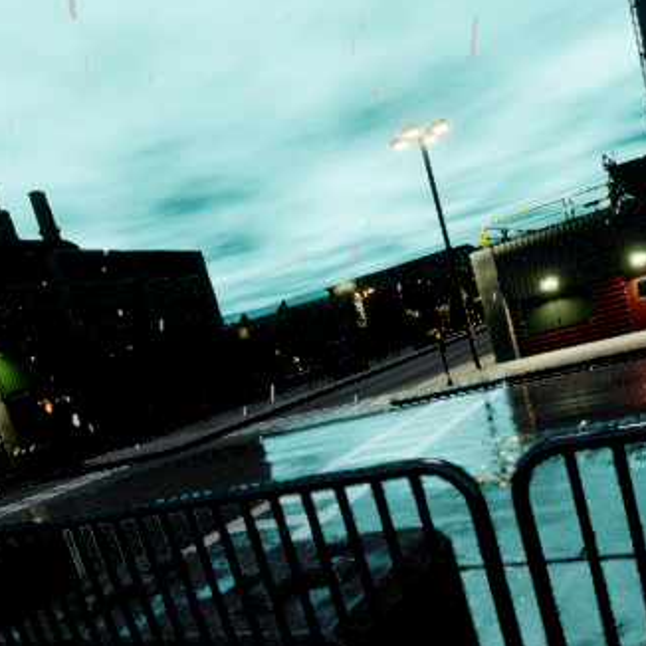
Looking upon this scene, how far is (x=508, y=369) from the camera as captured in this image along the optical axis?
24.0 meters

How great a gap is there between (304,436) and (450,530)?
1517cm

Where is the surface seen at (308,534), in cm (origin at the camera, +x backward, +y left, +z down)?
(-1043, 24, 365)

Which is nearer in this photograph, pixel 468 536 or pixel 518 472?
pixel 518 472

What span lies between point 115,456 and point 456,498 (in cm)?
2942

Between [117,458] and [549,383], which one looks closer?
[549,383]

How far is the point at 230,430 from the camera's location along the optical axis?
33.8 m

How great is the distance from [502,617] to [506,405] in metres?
17.2

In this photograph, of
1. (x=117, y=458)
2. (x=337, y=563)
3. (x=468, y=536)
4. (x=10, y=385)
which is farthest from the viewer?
(x=10, y=385)

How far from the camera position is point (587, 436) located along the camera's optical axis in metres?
1.07

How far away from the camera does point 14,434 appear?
4538 centimetres

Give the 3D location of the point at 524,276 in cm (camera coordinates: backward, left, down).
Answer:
(-2647, -851, -174)

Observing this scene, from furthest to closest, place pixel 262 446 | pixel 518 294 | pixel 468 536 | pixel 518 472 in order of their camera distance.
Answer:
pixel 518 294 > pixel 262 446 > pixel 468 536 > pixel 518 472

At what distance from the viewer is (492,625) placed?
4.97 m

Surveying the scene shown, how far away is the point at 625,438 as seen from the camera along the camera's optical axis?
104 cm

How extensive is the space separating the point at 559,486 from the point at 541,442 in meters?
8.75

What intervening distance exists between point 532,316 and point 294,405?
17124 millimetres

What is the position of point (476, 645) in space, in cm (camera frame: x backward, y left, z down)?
(-247, -66, 139)

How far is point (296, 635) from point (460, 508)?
8.01m

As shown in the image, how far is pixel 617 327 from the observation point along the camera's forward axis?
24.7 m

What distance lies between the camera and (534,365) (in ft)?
75.1

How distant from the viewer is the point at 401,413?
22284 mm

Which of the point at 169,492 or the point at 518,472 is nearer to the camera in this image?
the point at 518,472
